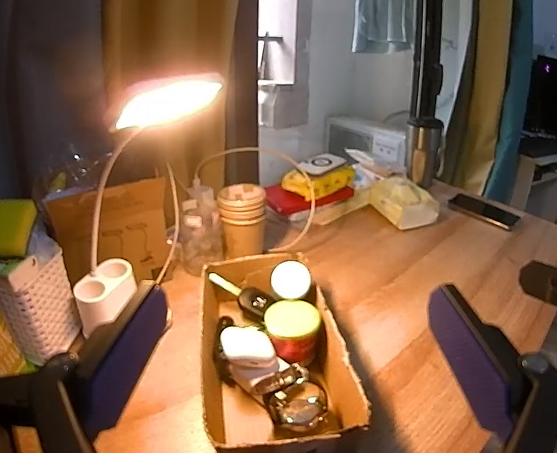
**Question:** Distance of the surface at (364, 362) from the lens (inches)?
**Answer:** Roughly 15 inches

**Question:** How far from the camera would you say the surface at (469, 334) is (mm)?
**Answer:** Roughly 89 millimetres

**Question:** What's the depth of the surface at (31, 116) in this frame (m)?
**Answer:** Roughly 0.39 metres

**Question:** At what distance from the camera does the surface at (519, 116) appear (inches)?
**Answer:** Roughly 41 inches

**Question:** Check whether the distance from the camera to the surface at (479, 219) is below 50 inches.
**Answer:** Yes

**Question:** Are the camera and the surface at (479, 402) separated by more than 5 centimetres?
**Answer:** Yes

